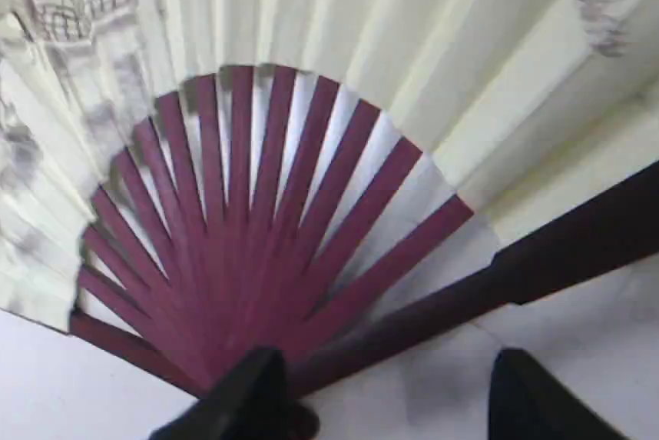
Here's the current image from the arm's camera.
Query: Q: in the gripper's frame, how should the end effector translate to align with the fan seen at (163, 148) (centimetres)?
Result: left by 7.5cm, up by 1.6cm
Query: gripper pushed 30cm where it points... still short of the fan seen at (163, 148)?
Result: no
